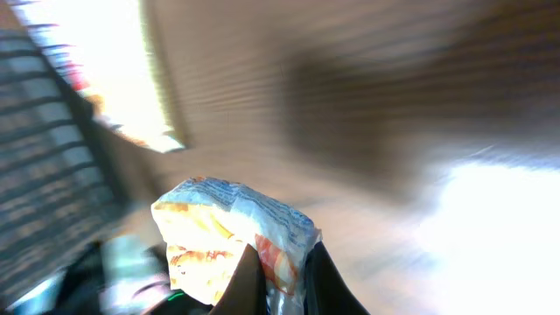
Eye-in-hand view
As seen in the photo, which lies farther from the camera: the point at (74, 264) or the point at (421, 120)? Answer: It's the point at (74, 264).
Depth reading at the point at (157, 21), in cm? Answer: Roughly 18.5 cm.
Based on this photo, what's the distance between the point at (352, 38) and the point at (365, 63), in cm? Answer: Roughly 1.0 cm in a straight line.
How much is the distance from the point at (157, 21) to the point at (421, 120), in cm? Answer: ~17.3 cm
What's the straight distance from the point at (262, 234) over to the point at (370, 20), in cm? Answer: About 7.7 cm.
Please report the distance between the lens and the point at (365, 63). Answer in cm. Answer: About 10.0 cm.
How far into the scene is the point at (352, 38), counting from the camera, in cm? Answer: The point at (352, 38) sits about 10.0 cm away.
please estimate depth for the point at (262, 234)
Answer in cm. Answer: Maybe 8.3 cm.
